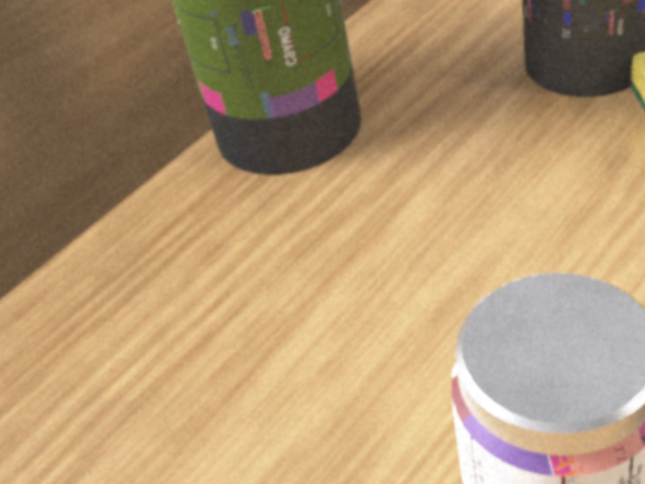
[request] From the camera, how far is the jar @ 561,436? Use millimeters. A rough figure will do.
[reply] The camera sees the jar @ 561,436 at a depth of 283 millimetres.
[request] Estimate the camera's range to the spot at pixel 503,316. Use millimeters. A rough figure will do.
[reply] The distance from the camera to the spot at pixel 503,316 is 315 millimetres.
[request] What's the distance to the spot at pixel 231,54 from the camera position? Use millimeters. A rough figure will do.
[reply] Looking through the camera, the spot at pixel 231,54 is about 512 millimetres away.
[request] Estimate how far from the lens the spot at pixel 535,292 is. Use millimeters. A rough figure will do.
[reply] Along the camera's viewing axis, the spot at pixel 535,292 is 320 millimetres out.
